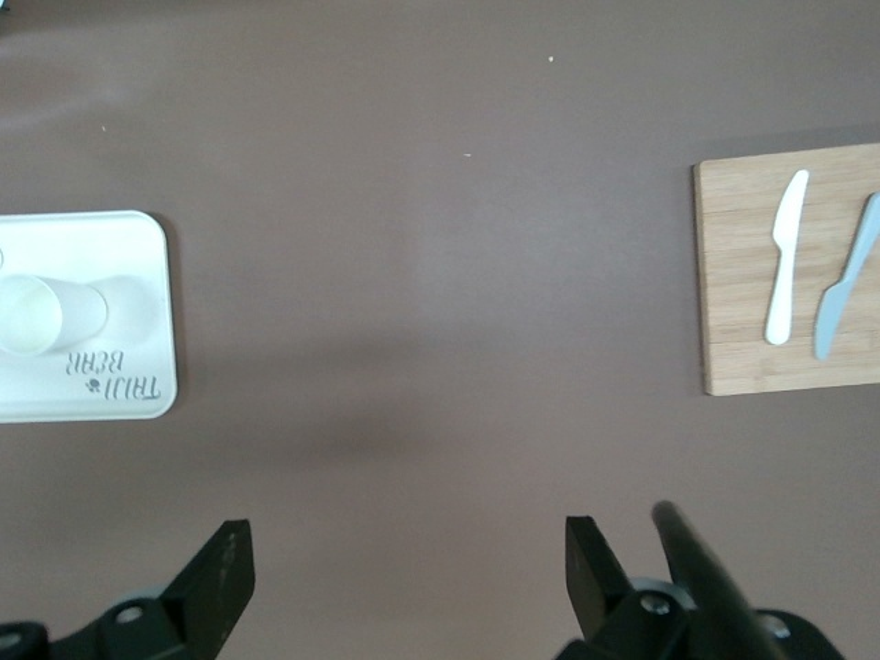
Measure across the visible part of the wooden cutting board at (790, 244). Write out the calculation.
Real span ≈ 23.7 cm
Opposite edges: (786, 153), (798, 388)
Span in the image = √((798 - 786)² + (388 - 153)²) = 235 px
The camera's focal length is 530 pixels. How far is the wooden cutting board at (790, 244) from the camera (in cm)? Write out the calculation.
Depth = focal length × real span / span in the image = 530 × 23.7 / 235 = 53.5 cm
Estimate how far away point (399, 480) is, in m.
0.575
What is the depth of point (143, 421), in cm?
57.9
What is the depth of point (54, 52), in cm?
54.7
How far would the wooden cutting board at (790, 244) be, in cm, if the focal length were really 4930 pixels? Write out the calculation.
Depth = focal length × real span / span in the image = 4930 × 23.7 / 235 = 497.2 cm
